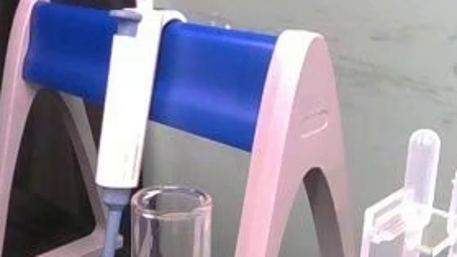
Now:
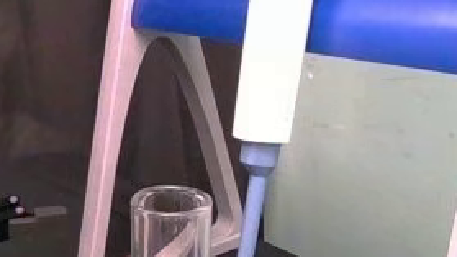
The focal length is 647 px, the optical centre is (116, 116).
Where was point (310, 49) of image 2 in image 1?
[152, 119]
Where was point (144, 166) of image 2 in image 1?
[37, 177]
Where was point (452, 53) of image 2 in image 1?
[239, 134]
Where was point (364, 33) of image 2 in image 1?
[186, 112]
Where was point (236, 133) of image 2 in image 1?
[98, 179]
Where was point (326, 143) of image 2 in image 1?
[195, 152]
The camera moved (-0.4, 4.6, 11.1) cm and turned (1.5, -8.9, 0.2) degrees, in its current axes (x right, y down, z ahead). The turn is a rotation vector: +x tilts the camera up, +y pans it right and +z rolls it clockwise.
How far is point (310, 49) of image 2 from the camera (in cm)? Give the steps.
In image 1: (152, 119)
Lens distortion: small
Without the rotation = (152, 119) rotated by (-1.5, 8.9, -0.2) degrees = (255, 136)
Parallax in y = 136 - 49 = 87 px
Pixels from centre = 136 - 116 = 20 px
Depth = (focal length * move down - pixels from centre * move ahead) / parallax = (647 * 4.6 - 20 * 11.1) / 87 = (2976.2 - 222) / 87 = 2754.2 / 87 = 31.7 cm
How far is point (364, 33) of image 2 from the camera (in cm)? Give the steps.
In image 1: (186, 112)
Lens distortion: small
Without the rotation = (186, 112) rotated by (-1.5, 8.9, -0.2) degrees = (290, 129)
Parallax in y = 129 - 33 = 96 px
Pixels from centre = 129 - 116 = 13 px
Depth = (focal length * move down - pixels from centre * move ahead) / parallax = (647 * 4.6 - 13 * 11.1) / 96 = (2976.2 - 144.3) / 96 = 2831.9 / 96 = 29.5 cm
